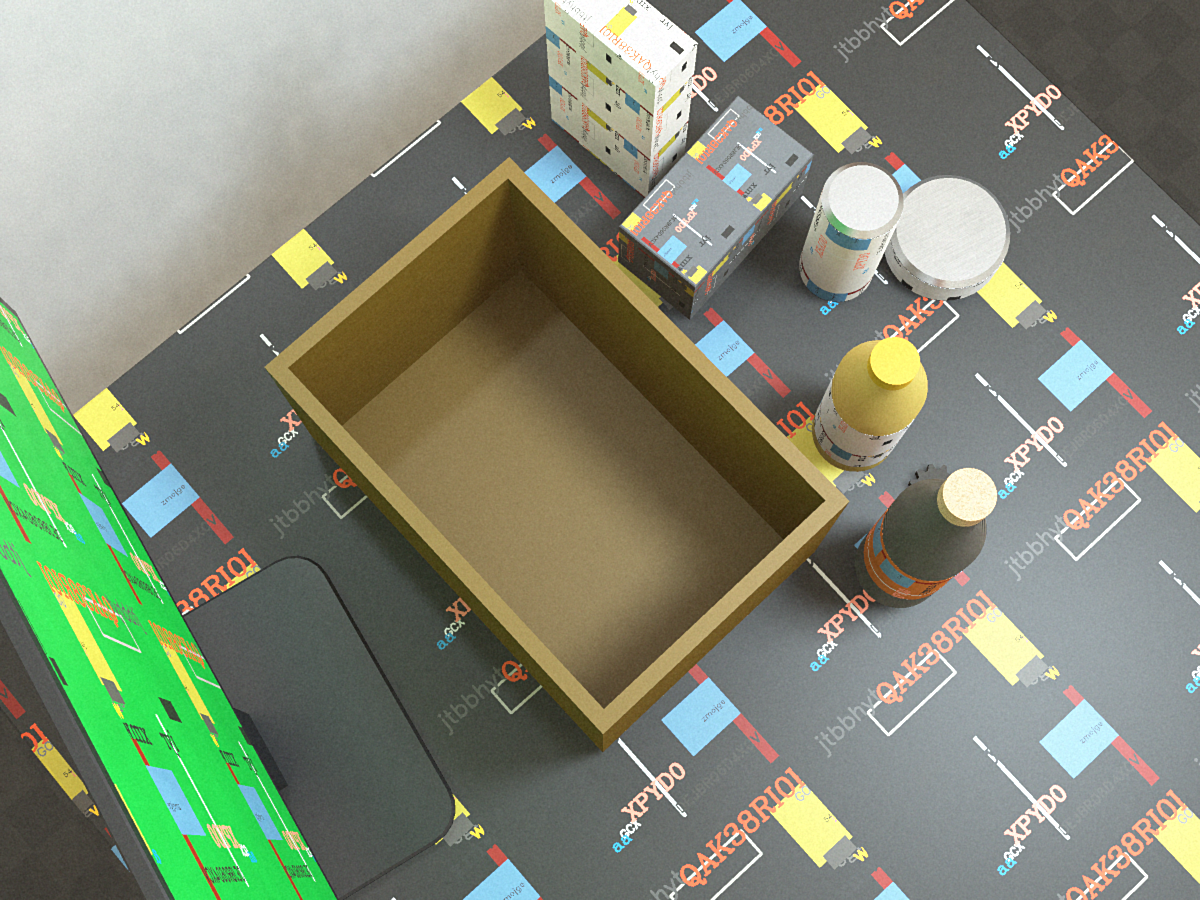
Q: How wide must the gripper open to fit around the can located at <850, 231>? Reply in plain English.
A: roughly 5.1 centimetres
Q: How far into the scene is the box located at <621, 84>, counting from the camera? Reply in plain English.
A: Approximately 108.0 centimetres.
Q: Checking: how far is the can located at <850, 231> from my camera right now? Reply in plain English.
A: It's 107.6 centimetres away.
